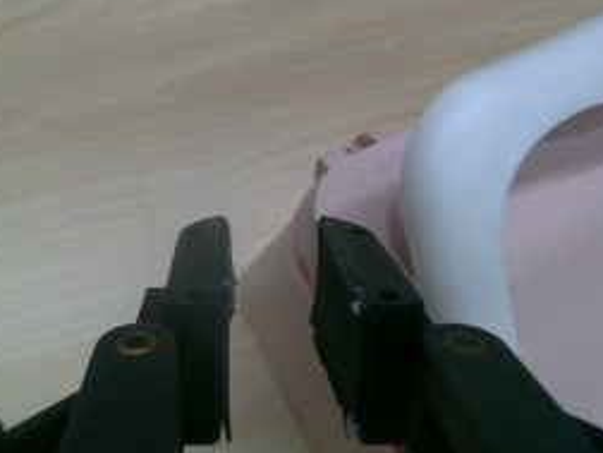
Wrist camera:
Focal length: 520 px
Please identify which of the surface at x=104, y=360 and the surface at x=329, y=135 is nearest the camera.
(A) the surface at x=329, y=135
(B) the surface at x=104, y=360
B
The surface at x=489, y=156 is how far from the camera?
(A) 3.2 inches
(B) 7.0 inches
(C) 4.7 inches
C
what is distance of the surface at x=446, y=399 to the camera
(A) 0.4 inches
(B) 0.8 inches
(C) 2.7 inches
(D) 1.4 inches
C
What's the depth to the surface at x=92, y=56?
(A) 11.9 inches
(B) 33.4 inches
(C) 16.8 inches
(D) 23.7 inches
A
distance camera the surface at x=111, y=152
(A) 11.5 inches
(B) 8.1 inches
A
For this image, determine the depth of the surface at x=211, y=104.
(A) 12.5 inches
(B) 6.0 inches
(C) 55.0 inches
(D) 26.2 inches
A
